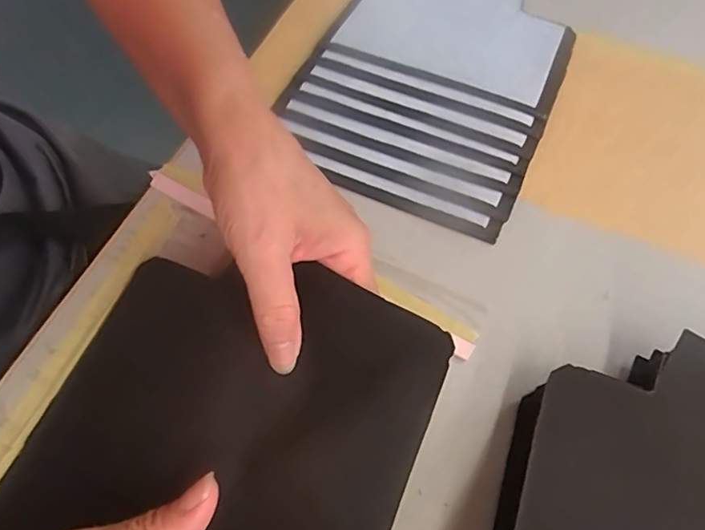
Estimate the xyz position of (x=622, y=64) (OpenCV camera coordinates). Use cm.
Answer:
(20.7, -15.3, 40.3)

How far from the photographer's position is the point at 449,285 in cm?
30.1

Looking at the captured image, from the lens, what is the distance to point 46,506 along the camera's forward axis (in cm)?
24.7

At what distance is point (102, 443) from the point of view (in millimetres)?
264

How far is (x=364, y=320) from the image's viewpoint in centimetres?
25.4

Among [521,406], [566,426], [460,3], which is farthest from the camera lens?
[460,3]

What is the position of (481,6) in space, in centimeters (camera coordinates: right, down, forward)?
(10.2, -20.4, 41.8)

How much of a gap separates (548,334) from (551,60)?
0.22 metres

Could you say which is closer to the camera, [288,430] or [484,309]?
[288,430]

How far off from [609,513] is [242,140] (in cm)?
22.2

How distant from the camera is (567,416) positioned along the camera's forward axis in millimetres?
242

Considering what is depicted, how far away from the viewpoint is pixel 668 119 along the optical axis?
39.5 cm

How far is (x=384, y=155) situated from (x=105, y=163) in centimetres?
26.7

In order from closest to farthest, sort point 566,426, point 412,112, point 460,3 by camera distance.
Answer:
1. point 566,426
2. point 412,112
3. point 460,3

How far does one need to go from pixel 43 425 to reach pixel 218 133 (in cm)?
16.6

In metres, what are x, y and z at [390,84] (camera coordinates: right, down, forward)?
(0.027, -0.126, 0.370)

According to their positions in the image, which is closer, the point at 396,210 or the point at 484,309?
the point at 484,309

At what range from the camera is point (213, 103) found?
247mm

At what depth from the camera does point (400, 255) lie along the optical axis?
1.024 feet

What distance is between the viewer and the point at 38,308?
1.171ft

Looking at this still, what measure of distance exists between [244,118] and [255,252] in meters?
0.06

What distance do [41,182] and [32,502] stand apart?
0.24 m

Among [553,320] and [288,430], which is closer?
[288,430]
